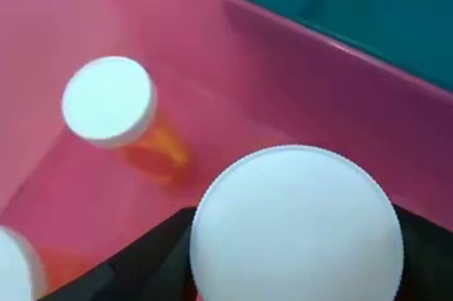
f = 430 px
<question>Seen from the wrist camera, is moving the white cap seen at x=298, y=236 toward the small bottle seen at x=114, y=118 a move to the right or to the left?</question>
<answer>left</answer>
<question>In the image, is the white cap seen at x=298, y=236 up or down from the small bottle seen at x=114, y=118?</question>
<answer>down</answer>
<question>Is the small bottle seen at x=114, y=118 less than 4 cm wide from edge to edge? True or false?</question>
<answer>true</answer>
